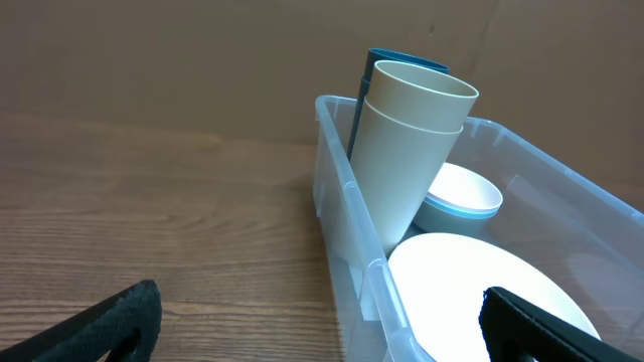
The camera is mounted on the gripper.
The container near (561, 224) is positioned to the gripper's right.
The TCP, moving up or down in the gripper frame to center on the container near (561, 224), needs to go 12.7 centimeters down.
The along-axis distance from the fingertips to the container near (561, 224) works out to 23.0 centimeters.
